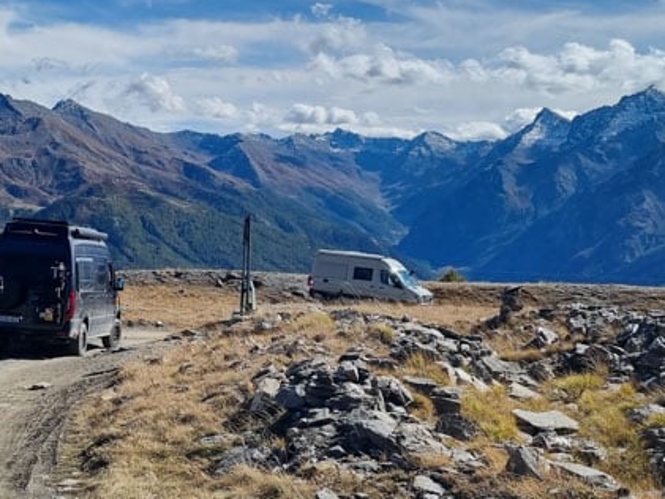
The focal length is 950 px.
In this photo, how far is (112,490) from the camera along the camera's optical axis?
30.4ft

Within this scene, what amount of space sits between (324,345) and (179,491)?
947cm

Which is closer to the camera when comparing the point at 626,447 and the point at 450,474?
the point at 450,474

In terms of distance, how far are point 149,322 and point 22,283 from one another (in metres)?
16.0

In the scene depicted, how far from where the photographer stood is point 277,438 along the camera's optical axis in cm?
1110

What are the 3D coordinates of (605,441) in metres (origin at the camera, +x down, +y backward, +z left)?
(2.22, -11.64, -3.10)

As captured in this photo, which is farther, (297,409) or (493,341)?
(493,341)

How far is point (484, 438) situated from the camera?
36.2ft

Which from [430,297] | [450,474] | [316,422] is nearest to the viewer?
[450,474]

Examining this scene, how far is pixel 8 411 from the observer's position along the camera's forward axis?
14.3 meters

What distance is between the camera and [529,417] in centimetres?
1211

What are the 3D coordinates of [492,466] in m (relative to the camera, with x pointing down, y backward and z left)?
(2.10, -9.60, -1.51)

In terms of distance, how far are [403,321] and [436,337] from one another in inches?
217

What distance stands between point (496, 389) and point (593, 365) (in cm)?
330

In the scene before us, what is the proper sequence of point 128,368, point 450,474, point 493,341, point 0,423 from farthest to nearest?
1. point 493,341
2. point 128,368
3. point 0,423
4. point 450,474

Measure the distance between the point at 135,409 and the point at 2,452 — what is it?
7.29 ft

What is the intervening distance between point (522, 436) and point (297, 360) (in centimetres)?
523

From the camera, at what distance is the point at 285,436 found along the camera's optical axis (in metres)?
11.1

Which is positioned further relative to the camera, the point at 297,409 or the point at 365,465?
the point at 297,409

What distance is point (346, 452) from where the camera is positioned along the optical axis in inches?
399

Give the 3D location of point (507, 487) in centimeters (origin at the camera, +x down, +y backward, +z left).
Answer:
(206, -863, -149)

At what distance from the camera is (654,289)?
55.3 metres

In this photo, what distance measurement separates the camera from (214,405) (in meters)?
12.9
